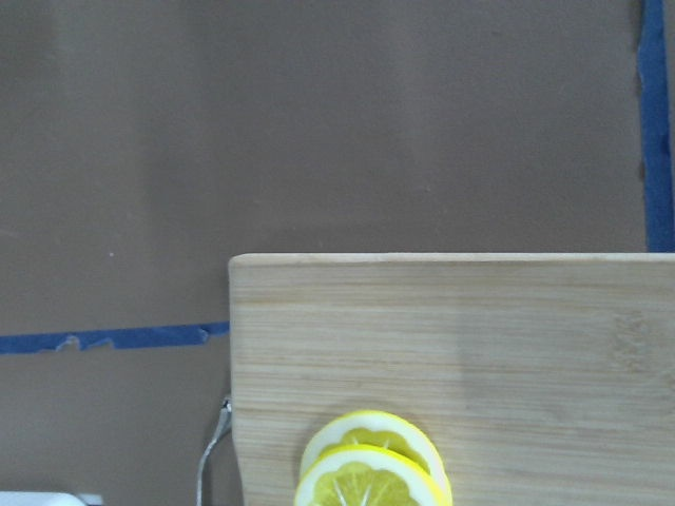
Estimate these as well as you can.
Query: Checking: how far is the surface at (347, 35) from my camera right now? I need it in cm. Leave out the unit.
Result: 20.9
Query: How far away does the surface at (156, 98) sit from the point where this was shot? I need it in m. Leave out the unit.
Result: 0.229
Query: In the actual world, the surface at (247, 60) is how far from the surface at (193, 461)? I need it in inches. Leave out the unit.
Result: 7.5
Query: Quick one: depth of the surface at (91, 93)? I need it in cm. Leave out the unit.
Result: 23.6
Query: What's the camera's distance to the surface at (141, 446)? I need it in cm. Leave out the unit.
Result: 24.2
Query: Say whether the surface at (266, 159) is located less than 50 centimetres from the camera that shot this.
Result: Yep
